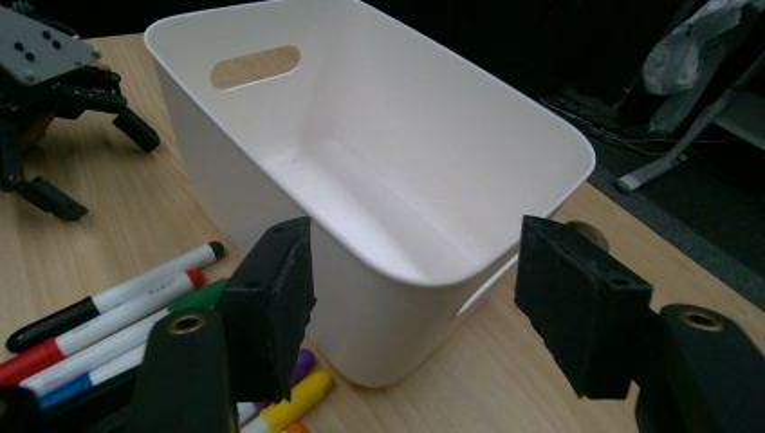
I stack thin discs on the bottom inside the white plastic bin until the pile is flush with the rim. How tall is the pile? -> 14.4 cm.
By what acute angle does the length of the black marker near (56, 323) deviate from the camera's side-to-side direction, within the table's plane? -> 42°.
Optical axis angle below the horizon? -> 47°.
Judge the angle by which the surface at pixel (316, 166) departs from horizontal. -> 2°.
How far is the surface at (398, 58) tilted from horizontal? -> 89°.
